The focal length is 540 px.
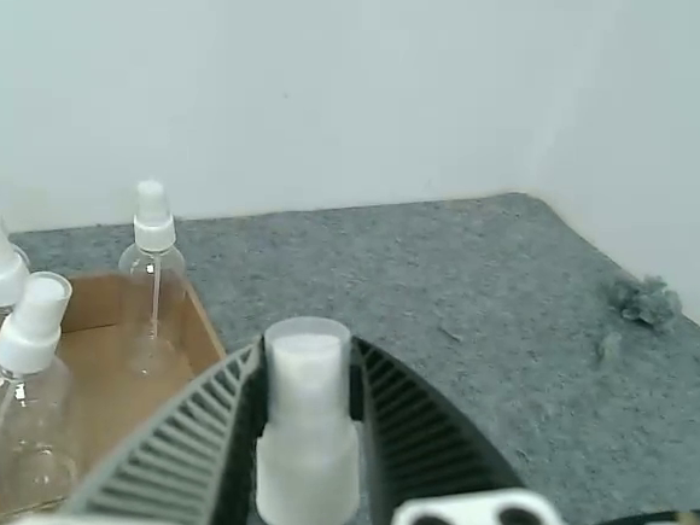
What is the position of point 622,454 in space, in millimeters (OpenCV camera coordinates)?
(226, 160, 458)

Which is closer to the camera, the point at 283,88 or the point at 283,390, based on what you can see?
the point at 283,390

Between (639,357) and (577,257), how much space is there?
16.0 cm

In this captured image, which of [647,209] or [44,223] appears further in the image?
[647,209]

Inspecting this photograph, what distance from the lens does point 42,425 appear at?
29.8 centimetres

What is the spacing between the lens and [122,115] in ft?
1.535

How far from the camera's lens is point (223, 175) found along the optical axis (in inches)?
21.71

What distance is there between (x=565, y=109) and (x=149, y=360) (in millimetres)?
615

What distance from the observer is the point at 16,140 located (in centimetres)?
44.0

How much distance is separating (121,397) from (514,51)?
0.547 meters

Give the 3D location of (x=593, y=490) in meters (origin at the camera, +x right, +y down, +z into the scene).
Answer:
(0.187, 0.175, 0.422)

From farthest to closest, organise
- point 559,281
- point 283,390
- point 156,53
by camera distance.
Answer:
point 559,281 > point 156,53 > point 283,390

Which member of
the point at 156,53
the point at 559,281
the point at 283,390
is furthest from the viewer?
the point at 559,281

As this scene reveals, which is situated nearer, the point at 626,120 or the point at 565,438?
the point at 565,438

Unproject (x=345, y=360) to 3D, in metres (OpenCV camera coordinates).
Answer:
(-0.001, 0.022, 0.125)

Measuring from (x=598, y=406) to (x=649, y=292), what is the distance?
0.190 m

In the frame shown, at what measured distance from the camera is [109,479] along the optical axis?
0.084 meters

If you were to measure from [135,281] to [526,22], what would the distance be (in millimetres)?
502

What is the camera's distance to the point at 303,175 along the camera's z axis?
599mm

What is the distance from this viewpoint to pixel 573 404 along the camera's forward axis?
0.491 m

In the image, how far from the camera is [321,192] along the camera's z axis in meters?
0.628

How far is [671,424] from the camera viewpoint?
0.500m

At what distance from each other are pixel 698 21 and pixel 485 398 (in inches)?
18.61
